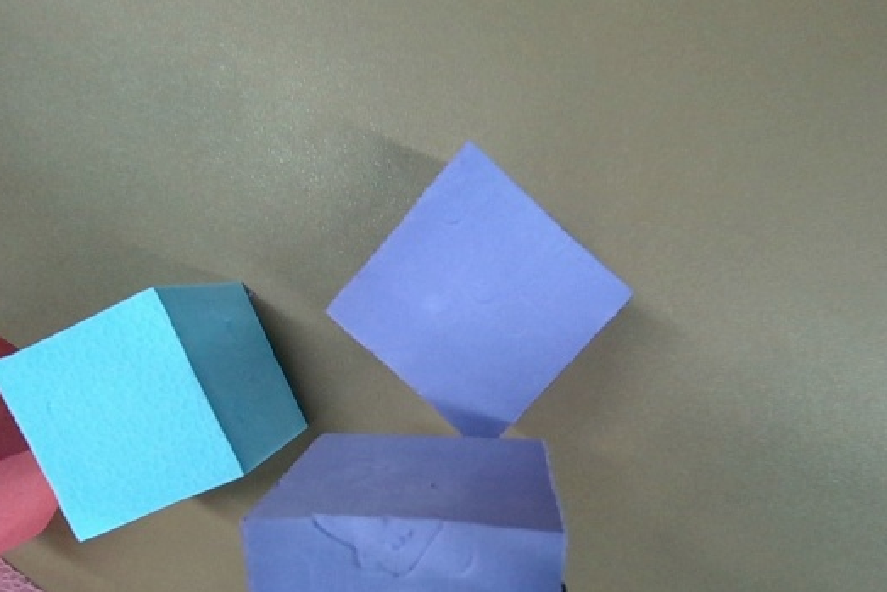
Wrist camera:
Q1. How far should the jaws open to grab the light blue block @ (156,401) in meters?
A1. Approximately 0.081 meters.

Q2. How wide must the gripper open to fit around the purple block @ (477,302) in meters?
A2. Approximately 0.058 meters.

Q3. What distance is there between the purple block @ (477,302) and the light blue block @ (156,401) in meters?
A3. Approximately 0.097 meters.

